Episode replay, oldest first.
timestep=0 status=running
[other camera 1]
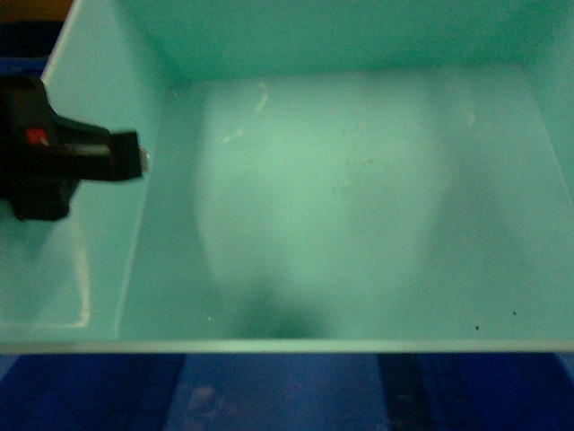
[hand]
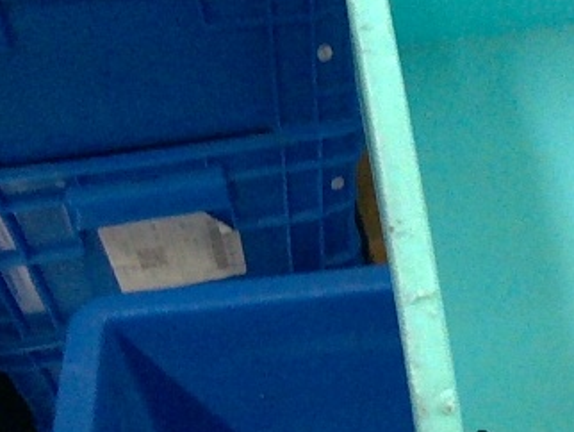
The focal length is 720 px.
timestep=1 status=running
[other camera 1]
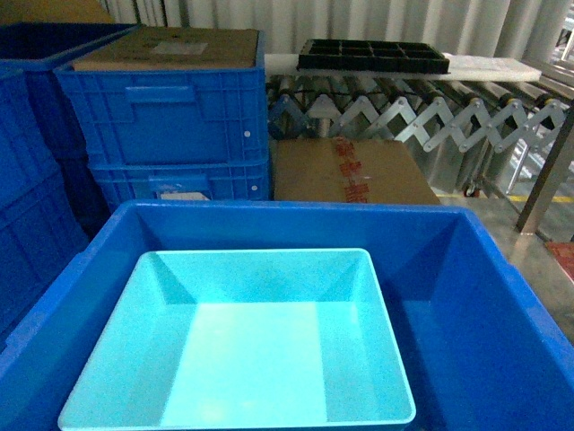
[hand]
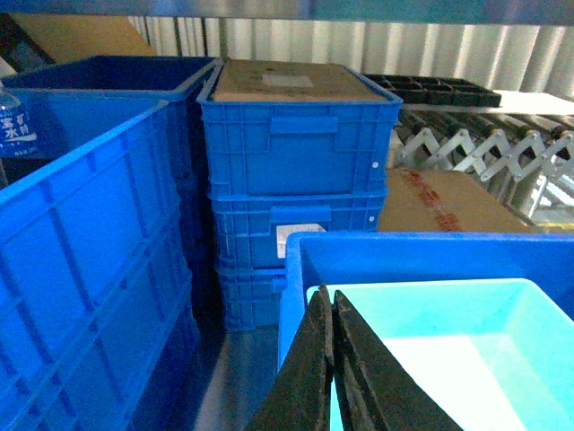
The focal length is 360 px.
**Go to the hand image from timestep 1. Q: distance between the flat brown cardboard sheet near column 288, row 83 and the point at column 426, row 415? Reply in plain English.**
About 69.4 centimetres.

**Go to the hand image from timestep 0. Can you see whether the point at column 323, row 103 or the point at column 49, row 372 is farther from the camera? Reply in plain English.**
I think the point at column 49, row 372.

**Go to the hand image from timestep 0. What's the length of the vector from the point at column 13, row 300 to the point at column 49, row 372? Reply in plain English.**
Estimated: 7.1 centimetres.

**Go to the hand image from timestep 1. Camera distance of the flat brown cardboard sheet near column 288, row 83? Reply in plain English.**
68.6 centimetres or so.

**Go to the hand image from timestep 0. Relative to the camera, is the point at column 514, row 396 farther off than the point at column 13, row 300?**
no

